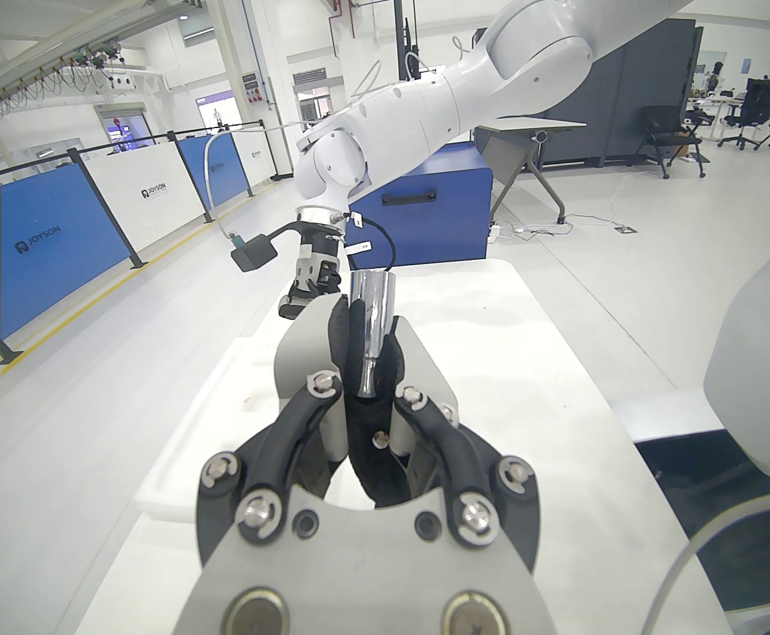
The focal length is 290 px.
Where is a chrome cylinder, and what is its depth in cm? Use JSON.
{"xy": [373, 313], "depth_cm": 12.6}
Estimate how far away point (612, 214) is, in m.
2.38
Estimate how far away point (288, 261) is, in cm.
252.1
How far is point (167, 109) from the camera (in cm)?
519.0
